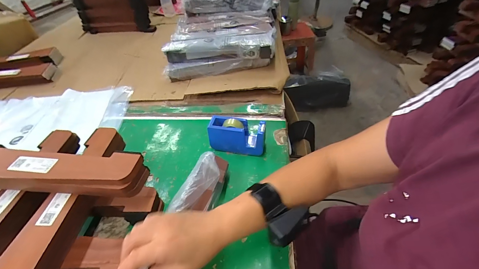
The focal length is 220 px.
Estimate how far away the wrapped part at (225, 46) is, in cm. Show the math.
Endpoints: (162, 51), (273, 45)
True size ≈ 37.3 cm
Size in pixels = √((273 - 162)² + (51 - 45)²) = 111 px
Distance from the camera = focal length × true size / size in pixels = 220 × 37.3 / 111 = 73.9 cm
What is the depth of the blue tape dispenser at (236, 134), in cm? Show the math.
Endpoints: (207, 131), (264, 138)
True size ≈ 13.7 cm
Size in pixels = √((264 - 207)² + (138 - 131)²) = 57 px
Distance from the camera = focal length × true size / size in pixels = 220 × 13.7 / 57 = 52.9 cm
